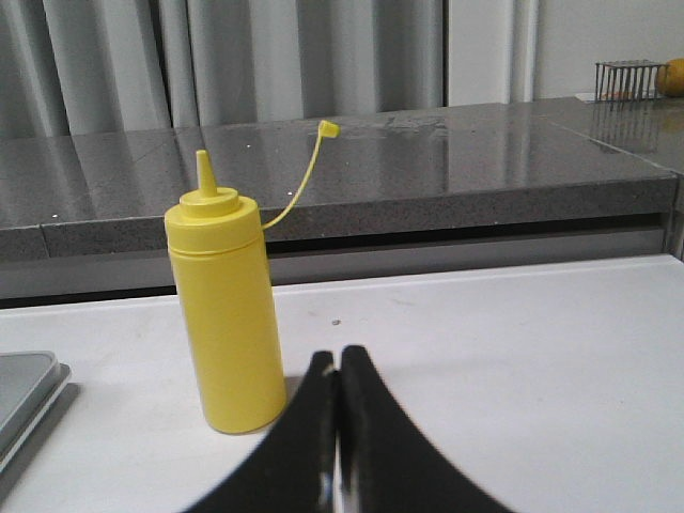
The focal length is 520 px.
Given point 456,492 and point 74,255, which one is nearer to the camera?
point 456,492

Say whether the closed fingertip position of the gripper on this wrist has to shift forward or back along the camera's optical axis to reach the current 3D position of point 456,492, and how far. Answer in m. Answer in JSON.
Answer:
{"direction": "back", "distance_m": 0.052}

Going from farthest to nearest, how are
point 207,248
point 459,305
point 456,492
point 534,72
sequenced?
point 534,72 → point 459,305 → point 207,248 → point 456,492

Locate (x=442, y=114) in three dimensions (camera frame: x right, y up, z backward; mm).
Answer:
(205, 254, -1035)

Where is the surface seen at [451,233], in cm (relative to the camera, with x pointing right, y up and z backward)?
(12.9, 1.2, -60.1)

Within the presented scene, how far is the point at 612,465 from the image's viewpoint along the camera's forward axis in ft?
1.086

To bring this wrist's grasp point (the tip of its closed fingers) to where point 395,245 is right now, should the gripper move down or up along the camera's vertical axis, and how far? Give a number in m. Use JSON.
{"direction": "up", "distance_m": 0.031}

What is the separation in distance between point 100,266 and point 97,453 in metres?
0.263

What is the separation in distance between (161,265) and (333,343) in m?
0.232

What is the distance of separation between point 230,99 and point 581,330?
0.898m

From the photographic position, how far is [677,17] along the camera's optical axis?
1082mm

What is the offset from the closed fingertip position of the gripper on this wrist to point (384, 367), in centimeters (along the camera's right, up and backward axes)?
(3.6, -7.2, -32.9)

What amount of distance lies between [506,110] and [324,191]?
1.850 ft

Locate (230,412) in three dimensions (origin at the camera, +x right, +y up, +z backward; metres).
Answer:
(-0.077, -0.119, -0.376)

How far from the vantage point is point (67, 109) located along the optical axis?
3.663ft

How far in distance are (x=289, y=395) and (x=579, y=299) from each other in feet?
0.988

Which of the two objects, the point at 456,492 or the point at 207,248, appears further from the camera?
the point at 207,248

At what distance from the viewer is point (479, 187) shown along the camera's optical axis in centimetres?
57.6

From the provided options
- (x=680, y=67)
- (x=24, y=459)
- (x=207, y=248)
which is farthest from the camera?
(x=680, y=67)

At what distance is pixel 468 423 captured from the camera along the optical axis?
375 mm

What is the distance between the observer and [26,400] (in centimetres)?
39.0

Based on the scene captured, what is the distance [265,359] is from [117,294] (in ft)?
1.020

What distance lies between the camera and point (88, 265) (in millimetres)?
590

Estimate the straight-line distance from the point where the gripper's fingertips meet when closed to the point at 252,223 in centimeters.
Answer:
23.2

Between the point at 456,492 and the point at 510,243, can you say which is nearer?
the point at 456,492

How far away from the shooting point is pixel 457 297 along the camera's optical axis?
1.790 ft

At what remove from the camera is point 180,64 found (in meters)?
1.088
